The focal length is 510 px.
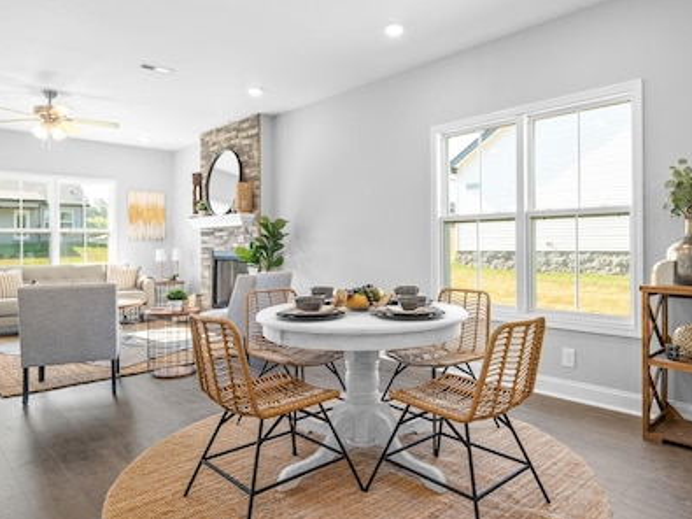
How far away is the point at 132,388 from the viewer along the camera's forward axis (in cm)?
419

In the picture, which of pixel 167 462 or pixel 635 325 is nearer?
pixel 167 462

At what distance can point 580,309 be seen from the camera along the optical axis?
363 cm

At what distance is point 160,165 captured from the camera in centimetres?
873

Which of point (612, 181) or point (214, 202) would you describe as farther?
point (214, 202)

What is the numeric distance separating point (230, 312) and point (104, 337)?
3.29ft

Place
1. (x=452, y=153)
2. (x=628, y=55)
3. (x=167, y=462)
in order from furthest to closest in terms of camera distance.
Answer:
(x=452, y=153) → (x=628, y=55) → (x=167, y=462)

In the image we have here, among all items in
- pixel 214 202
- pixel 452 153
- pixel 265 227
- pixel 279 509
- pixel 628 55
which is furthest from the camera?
pixel 214 202

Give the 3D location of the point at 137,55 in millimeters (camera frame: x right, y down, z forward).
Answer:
(-1785, -1757, 4413)

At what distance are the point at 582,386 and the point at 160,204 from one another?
7.26 meters

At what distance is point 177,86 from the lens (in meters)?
5.31

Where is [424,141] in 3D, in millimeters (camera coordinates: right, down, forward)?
(714, -1067, 4561)

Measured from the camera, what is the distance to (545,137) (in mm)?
3778

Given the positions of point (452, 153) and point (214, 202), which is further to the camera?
point (214, 202)

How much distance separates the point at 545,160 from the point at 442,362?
1.91 metres

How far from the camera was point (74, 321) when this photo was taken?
3942mm

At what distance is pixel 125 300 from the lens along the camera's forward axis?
6650 mm

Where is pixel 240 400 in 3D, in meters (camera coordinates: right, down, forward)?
(-0.44, 0.59, 2.18)

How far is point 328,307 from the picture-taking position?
259 cm

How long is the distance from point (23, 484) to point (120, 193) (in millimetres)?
6487

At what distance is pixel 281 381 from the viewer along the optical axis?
2.51 metres

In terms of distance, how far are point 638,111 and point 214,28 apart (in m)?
3.05

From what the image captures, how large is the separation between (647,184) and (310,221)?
3575 mm
